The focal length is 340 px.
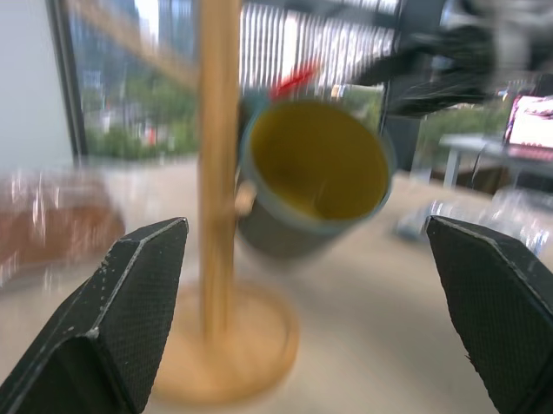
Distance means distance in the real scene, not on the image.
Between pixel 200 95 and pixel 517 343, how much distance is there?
0.591 feet

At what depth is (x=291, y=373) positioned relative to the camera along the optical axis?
238 millimetres

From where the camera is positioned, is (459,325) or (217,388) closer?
(459,325)

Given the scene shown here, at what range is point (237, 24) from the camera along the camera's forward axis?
183 millimetres

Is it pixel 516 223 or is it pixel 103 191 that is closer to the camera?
pixel 103 191

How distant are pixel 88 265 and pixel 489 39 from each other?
14.59 inches

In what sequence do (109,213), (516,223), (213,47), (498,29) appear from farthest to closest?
1. (516,223)
2. (109,213)
3. (498,29)
4. (213,47)

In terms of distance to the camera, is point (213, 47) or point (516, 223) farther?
point (516, 223)

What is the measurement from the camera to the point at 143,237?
75 millimetres

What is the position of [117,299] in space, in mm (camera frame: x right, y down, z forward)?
(-28, 16, 61)

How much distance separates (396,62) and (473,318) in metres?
0.262

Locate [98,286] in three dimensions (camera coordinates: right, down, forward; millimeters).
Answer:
(-33, 15, 62)

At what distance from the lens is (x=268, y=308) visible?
0.282 m

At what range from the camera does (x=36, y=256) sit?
274 mm

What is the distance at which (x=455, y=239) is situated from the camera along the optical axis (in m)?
0.085

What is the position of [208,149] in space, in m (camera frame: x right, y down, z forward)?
(-0.040, -0.034, 0.202)

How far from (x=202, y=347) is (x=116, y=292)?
0.193 metres

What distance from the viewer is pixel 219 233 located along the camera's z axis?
0.739ft

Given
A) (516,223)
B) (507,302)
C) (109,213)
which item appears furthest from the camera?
(516,223)

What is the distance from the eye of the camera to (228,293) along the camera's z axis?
0.247 m

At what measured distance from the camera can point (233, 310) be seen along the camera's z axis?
10.13 inches

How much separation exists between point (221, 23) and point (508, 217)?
0.513 metres

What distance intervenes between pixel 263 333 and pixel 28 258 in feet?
0.643
